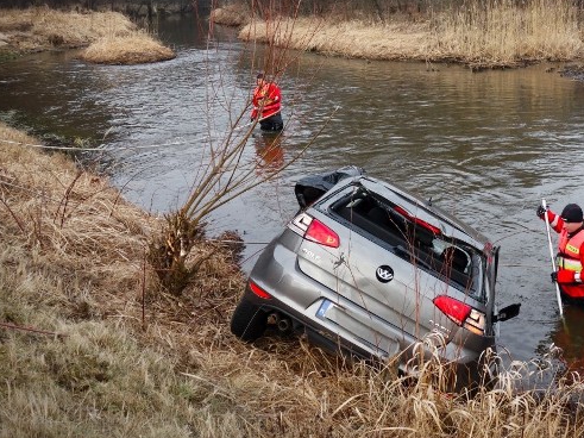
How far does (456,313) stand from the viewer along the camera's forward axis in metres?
4.58

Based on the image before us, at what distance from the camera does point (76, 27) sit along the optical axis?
38778mm

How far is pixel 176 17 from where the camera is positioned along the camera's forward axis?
2356 inches

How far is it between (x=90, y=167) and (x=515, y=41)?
55.8ft

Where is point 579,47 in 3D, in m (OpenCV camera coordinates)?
(10.03, -5.99, 23.47)

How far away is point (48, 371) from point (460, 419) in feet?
7.84

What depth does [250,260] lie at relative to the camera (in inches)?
316

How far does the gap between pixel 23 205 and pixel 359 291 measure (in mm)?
4439

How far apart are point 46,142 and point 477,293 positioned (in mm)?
11660

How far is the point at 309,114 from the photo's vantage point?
16.8 m

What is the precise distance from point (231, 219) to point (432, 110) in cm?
889

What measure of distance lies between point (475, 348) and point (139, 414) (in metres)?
2.25

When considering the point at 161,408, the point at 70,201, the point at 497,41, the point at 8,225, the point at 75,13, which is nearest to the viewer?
the point at 161,408

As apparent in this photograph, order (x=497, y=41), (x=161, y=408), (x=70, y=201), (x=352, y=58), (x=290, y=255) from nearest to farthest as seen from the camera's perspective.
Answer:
(x=161, y=408), (x=290, y=255), (x=70, y=201), (x=497, y=41), (x=352, y=58)

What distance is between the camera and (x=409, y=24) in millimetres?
29503

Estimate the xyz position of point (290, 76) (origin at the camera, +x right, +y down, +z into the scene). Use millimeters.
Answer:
(-37, -4784, 22983)

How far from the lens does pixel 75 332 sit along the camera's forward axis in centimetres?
442

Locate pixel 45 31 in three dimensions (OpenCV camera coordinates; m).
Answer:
(-13.08, -9.96, 36.66)

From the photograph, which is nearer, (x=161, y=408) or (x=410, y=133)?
(x=161, y=408)

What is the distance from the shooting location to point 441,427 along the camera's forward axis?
13.4ft

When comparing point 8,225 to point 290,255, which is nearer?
point 290,255

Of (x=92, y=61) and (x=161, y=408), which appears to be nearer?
(x=161, y=408)

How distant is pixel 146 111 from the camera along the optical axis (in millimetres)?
18002
